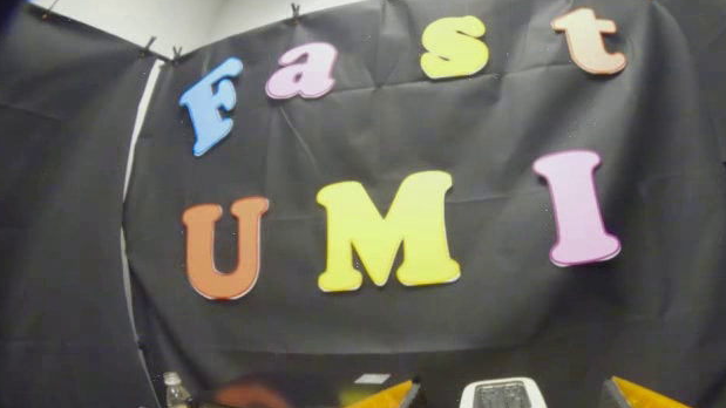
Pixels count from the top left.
Tell me if the spot at (511, 67) is farther away than the spot at (712, 211). (yes/no)
yes
Estimate the true distance between the spot at (545, 49) and the spot at (534, 305). (in millimeters)
796mm
How far is the spot at (441, 319) from where the picture was taken in millimeters?
829mm
dist the spot at (723, 2) to the spot at (712, 211) in millimeters?
661mm
i need the depth for the spot at (545, 49)
(in millimeters)
903mm
Guess how far the spot at (723, 2) is from the lens. (in millimeters)
493mm
Tell me how far into the scene the spot at (445, 393) sits, measured from the camera. (in millimeters)
776mm
Depth of the spot at (534, 305) from the viewer in millimeters?
752mm
